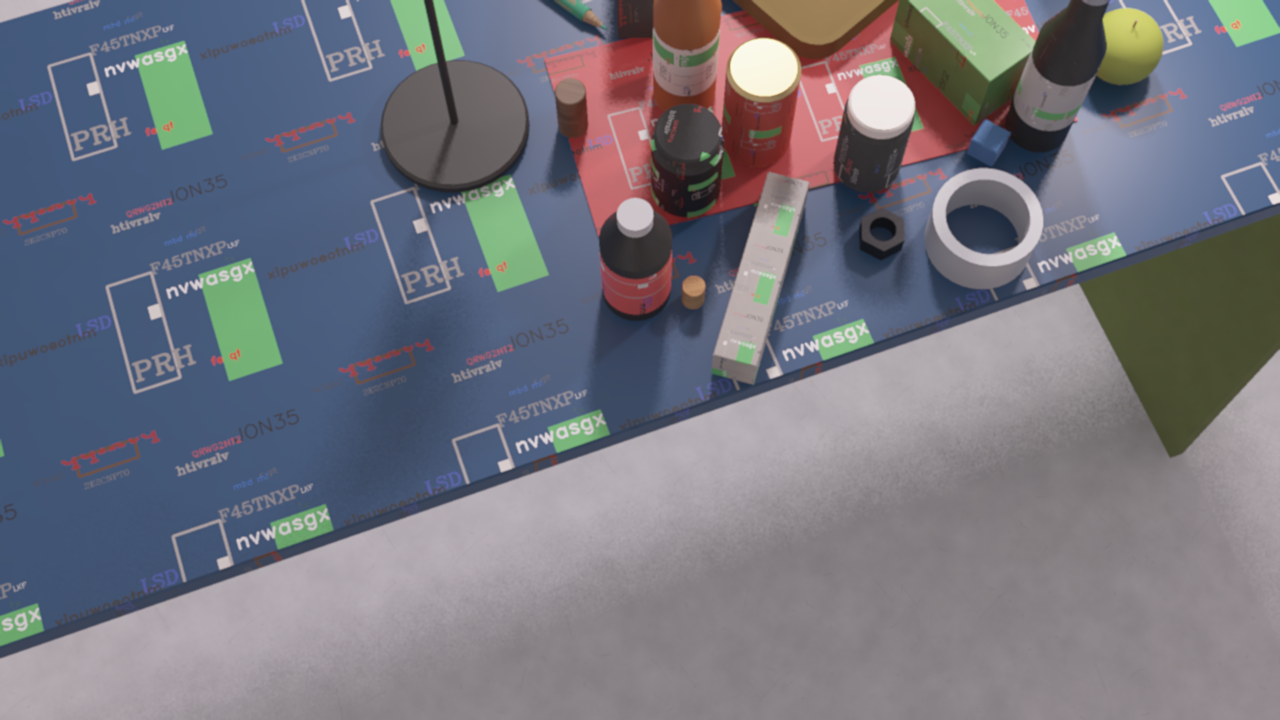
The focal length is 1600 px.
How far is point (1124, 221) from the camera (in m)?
1.484
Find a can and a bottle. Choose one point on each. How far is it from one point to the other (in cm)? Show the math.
Can: at (760, 101), depth ≈ 139.6 cm
Bottle: at (635, 261), depth ≈ 134.8 cm
Gap in the image plane ≈ 17.9 cm
Depth gap = 139.6 - 134.8 = 4.8 cm
Straight-line distance = sqrt(gap in the image plane^2 + depth gap^2) = sqrt(17.9^2 + 4.8^2) = 18.5 cm
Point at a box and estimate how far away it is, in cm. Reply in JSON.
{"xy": [964, 50], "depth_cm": 146.3}
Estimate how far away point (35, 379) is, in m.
1.429
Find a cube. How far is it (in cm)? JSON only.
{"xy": [988, 142], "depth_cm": 148.4}
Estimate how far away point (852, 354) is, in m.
1.440
